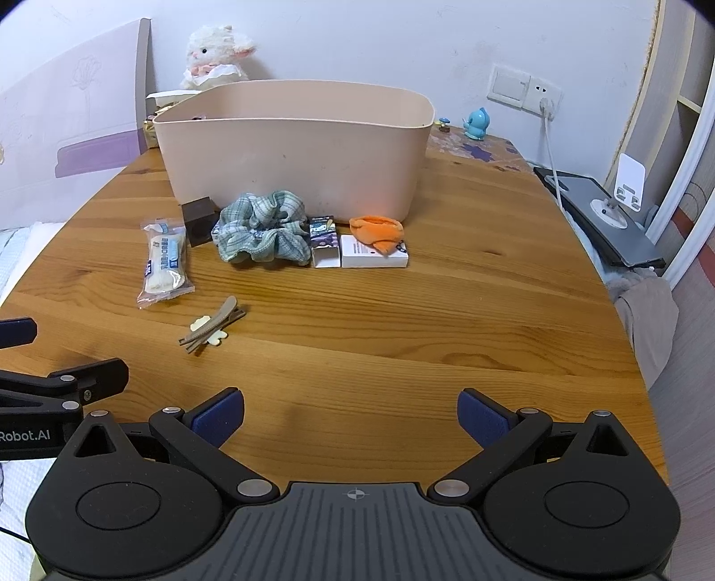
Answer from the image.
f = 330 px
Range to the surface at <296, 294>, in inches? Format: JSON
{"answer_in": 10.7}
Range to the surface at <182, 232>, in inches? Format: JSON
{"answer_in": 12.0}
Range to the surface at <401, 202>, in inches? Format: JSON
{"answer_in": 12.2}
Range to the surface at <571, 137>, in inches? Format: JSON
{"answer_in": 23.7}
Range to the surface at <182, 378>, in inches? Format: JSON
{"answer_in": 8.4}
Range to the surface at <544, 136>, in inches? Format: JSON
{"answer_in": 24.3}
